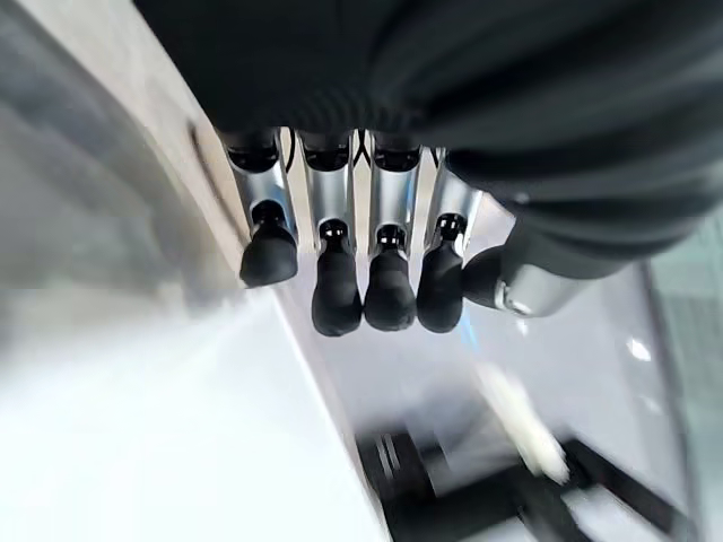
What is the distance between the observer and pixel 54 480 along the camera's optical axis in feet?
0.229

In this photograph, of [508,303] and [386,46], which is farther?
[508,303]

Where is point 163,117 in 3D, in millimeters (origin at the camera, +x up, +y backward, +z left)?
(73, -148, 86)

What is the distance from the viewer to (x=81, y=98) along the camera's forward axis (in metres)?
0.100

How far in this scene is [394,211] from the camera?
0.130 m

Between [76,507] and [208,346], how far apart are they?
65mm

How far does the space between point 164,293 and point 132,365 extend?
0.092ft

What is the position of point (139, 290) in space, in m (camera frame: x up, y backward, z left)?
(0.000, -0.105, 0.068)

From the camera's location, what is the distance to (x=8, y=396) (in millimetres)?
66

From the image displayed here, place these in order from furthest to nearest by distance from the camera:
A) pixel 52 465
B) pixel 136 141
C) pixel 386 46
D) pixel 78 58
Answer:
pixel 136 141 → pixel 78 58 → pixel 52 465 → pixel 386 46

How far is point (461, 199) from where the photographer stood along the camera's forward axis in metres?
0.123

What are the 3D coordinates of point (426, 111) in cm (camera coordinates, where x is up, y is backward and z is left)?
(3.1, -6.0, -1.0)

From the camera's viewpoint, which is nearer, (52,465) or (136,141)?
(52,465)

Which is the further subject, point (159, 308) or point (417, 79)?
point (159, 308)

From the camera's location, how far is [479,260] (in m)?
0.124

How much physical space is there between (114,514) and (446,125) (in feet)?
0.356

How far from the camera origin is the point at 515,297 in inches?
4.15

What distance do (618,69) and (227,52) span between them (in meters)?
0.059

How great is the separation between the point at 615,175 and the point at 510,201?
2.1 centimetres

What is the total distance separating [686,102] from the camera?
0.043 m

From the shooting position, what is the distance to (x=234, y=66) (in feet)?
0.210

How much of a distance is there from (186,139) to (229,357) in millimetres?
107

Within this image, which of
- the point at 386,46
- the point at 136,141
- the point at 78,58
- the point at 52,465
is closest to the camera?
the point at 386,46
